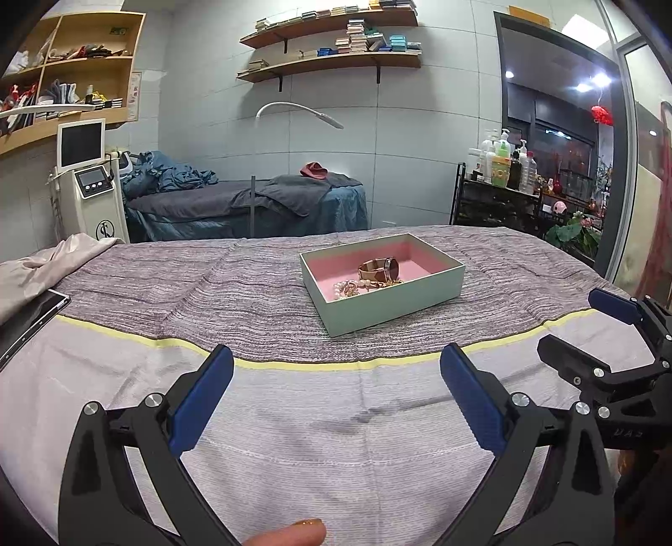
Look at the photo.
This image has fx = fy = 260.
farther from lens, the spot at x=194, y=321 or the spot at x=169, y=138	The spot at x=169, y=138.
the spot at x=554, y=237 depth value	5.7 ft.
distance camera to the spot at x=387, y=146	4.5 ft.
